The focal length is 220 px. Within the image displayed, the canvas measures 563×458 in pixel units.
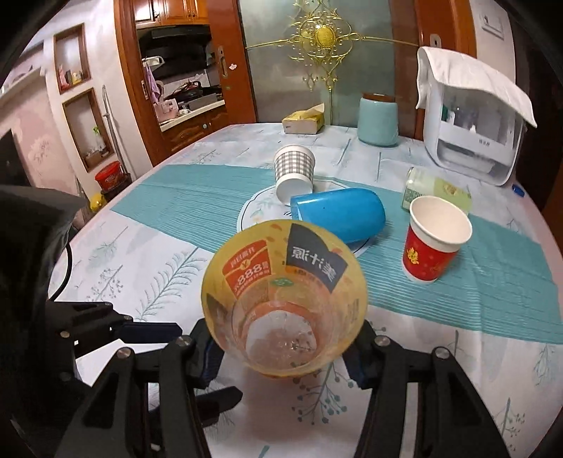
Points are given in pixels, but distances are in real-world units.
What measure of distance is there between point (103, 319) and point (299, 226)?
0.156 metres

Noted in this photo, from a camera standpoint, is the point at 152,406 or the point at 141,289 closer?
the point at 152,406

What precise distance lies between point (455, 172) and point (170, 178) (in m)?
0.702

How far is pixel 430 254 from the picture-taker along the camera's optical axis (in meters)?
0.165

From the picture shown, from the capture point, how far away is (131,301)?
224mm

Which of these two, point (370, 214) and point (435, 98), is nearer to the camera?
point (370, 214)

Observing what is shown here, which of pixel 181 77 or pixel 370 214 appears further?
pixel 181 77

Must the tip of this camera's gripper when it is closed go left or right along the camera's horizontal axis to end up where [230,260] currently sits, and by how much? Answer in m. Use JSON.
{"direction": "left", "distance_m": 0.026}

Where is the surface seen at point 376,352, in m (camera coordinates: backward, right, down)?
(-0.074, 0.039, 0.045)

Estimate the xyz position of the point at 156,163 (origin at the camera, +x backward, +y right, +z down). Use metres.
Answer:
(-1.178, -0.826, -0.521)

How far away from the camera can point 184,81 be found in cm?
155.1

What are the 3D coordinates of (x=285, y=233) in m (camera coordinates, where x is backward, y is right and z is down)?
(-0.103, 0.002, -0.004)

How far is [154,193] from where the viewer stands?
42.6 cm

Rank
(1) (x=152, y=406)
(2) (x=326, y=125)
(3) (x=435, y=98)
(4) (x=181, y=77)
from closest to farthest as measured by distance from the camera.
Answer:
(1) (x=152, y=406) → (3) (x=435, y=98) → (2) (x=326, y=125) → (4) (x=181, y=77)

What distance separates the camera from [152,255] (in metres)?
0.280

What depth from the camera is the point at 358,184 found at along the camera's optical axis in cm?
34.9

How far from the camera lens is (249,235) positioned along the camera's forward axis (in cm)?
9.9

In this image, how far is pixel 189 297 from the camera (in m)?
0.225

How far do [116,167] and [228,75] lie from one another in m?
0.942

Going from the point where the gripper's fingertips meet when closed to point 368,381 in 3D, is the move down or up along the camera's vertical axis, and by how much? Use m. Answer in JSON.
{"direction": "down", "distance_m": 0.017}

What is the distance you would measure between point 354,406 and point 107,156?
73.00 inches

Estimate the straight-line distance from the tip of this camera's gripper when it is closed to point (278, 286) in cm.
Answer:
1.0

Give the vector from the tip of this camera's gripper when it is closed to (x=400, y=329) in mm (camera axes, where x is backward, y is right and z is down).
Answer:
(-42, 112, 46)

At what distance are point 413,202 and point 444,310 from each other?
0.120m

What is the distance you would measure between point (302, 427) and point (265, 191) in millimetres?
333

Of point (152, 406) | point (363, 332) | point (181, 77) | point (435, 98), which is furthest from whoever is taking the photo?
point (181, 77)

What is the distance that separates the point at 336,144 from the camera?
0.488 m
